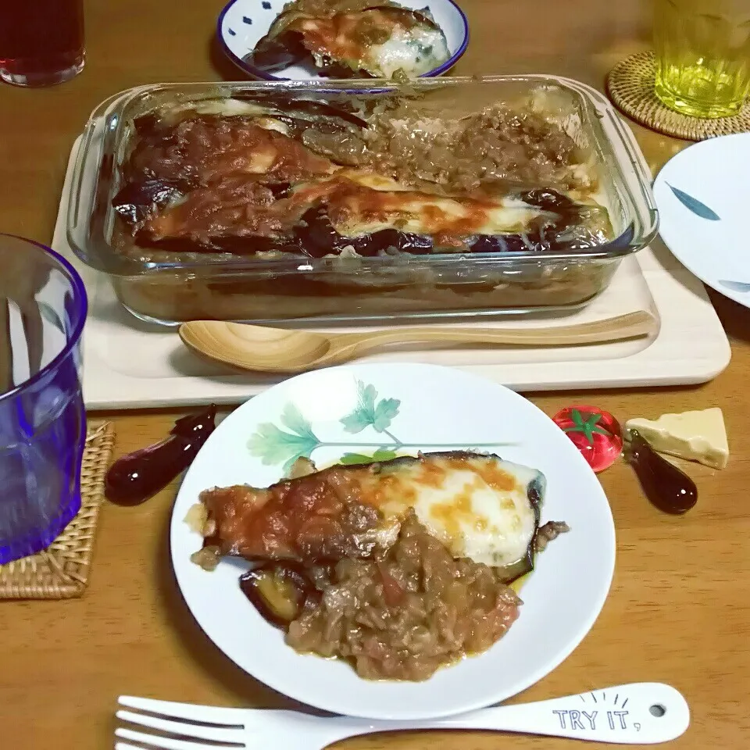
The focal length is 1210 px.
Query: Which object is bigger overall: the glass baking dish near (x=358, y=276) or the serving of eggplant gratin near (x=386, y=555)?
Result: the glass baking dish
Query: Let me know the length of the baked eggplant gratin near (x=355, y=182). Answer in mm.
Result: 226 mm
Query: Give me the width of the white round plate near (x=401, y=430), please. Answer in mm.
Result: 169 mm
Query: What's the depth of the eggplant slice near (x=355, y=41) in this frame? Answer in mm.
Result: 696 mm
